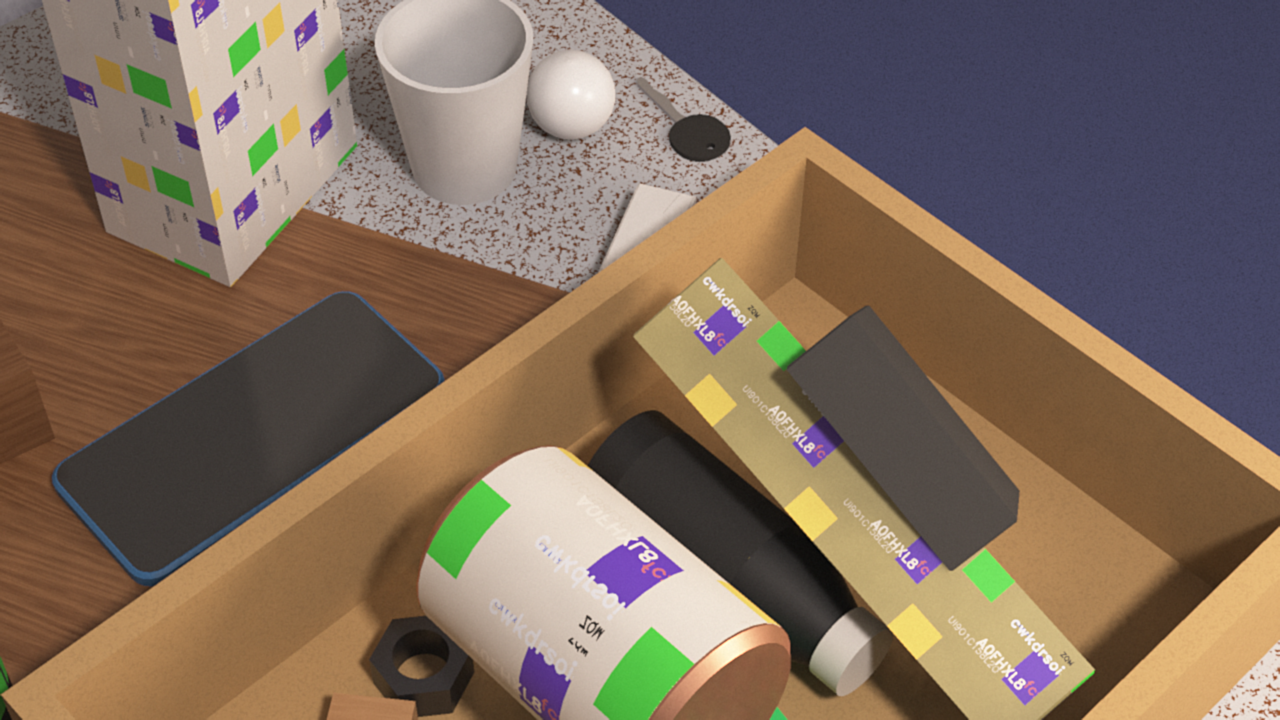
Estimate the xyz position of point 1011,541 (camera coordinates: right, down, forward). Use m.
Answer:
(0.143, 0.070, 0.803)

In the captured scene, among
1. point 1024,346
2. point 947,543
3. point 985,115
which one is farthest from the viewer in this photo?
point 985,115

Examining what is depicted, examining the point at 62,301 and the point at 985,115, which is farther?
the point at 985,115

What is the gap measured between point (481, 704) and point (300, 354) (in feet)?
0.588

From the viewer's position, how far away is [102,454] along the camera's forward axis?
82.0cm

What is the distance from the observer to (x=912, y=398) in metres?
0.702

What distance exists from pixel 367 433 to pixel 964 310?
0.786 feet

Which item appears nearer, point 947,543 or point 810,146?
point 947,543

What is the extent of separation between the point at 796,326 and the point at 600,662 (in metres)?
0.262

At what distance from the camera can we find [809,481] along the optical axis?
71.9 centimetres

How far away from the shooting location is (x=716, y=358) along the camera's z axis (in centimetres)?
73.3

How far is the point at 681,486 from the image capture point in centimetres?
76.1

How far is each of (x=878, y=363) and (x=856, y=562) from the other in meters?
0.069

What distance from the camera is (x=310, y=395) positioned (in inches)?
33.04

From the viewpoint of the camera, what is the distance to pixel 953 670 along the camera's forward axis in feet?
2.293

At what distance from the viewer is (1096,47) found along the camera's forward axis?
205.5 centimetres

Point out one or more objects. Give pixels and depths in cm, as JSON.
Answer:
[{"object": "box", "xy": [908, 437], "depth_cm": 70.3}, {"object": "nut", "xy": [412, 644], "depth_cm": 76.2}]

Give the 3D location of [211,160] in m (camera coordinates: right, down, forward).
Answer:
(-0.171, -0.080, 0.833)
